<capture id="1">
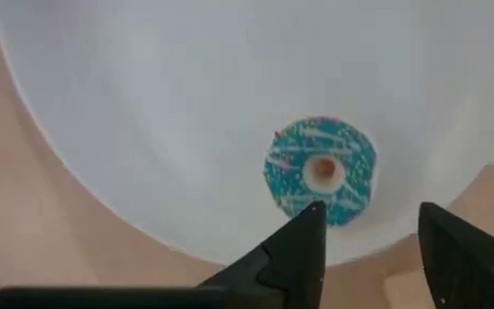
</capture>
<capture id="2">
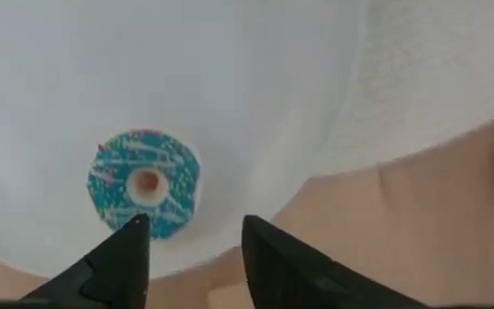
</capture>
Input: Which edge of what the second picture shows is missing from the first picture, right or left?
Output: right
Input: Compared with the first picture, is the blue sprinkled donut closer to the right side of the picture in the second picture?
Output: no
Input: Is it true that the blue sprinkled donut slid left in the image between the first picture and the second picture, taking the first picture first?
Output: yes
